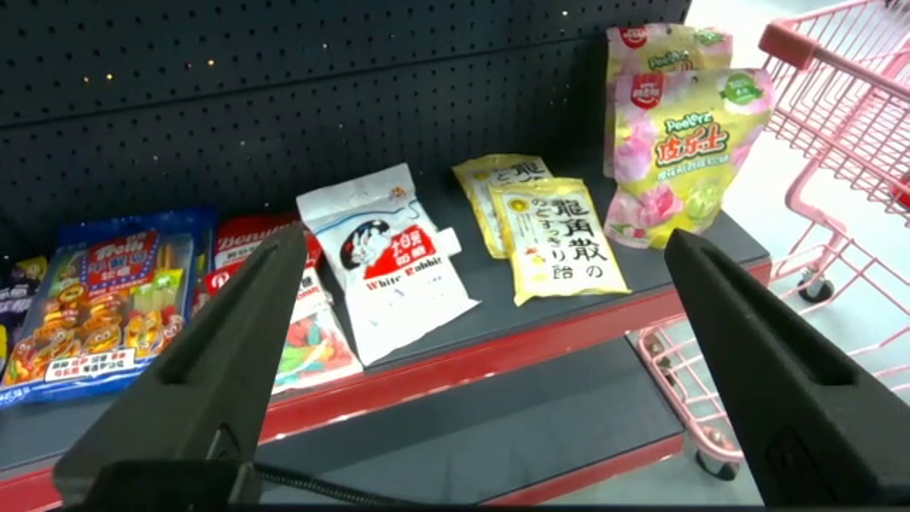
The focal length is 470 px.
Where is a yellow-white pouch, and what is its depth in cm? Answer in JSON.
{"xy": [560, 255], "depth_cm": 53.7}
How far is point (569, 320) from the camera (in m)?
0.514
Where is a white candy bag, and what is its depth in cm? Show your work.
Location: (364, 218)
Opposite edges: (337, 278), (438, 236)
Size in the image = sqrt((438 - 337)^2 + (278 - 236)^2) = 109 px
True size: about 12.2 cm
Distance = focal length * true size / size in the image = 470 * 12.2 / 109 = 52.6 cm
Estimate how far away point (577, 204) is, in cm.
60.3
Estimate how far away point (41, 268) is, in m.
0.526
